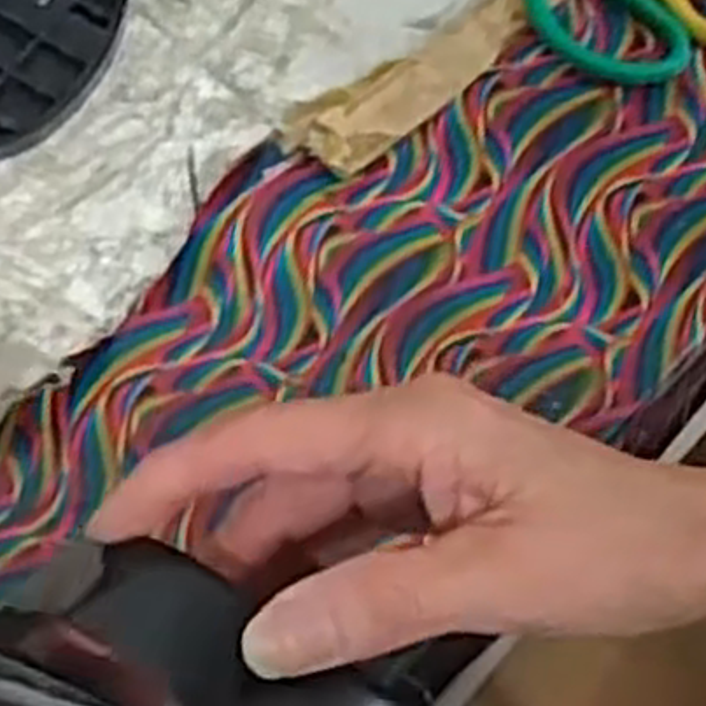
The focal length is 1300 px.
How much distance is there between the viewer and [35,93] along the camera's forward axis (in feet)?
1.847

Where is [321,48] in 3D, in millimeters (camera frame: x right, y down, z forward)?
(-14, -138, 579)

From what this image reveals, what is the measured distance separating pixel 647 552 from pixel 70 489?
0.265 m

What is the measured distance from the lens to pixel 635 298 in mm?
526

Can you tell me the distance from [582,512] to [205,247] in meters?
0.279

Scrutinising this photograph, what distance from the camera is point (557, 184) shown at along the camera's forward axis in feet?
1.801

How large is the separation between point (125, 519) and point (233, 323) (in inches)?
8.43

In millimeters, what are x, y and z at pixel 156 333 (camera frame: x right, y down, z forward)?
(-79, -8, 527)

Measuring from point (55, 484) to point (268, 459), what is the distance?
21.3cm

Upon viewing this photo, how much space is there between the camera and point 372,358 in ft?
1.703

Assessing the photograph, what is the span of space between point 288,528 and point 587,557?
0.078 meters

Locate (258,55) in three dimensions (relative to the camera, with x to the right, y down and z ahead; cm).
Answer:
(-4.2, -13.4, 57.8)

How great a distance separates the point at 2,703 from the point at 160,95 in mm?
354

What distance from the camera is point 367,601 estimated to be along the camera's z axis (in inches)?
11.52

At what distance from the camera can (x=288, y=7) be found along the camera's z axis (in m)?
0.585

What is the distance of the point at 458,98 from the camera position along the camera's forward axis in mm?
570

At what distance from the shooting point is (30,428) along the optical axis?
509 mm

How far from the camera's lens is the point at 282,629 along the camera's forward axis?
0.292m
